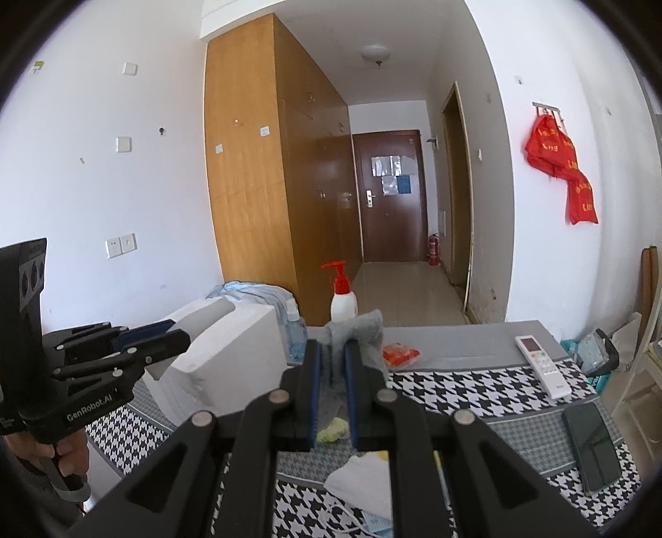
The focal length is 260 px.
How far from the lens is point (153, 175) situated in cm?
106.4

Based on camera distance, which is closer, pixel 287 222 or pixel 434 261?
pixel 287 222

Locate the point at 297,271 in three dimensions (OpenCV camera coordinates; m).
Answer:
(-0.212, -0.067, 1.594)

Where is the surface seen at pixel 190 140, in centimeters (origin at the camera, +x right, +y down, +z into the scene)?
(-92.5, -93.1, 128.7)

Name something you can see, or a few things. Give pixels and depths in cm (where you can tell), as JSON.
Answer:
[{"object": "phone", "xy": [592, 443]}, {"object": "white tissue", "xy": [364, 476], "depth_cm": 22.2}, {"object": "water bottle", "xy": [295, 331]}, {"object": "grey cloth", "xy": [356, 331], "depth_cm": 11.6}, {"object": "foam box", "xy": [232, 352], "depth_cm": 27.2}, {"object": "remote", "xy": [542, 364]}]

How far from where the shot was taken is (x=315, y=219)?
190.7 centimetres

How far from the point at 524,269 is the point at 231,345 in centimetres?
142.1

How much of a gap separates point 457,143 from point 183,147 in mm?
2514

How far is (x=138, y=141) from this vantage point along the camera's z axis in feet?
2.97

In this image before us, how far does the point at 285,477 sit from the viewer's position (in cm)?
24.1

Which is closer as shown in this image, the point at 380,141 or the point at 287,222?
the point at 287,222

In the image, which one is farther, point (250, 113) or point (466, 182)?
point (466, 182)

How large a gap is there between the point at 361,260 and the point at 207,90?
312.3 centimetres

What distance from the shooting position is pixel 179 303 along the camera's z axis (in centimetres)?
131.8

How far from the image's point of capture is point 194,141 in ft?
4.33

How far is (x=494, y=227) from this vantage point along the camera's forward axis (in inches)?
52.27

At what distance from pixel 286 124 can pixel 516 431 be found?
1.75 meters

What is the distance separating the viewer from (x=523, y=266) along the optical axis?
3.543 feet
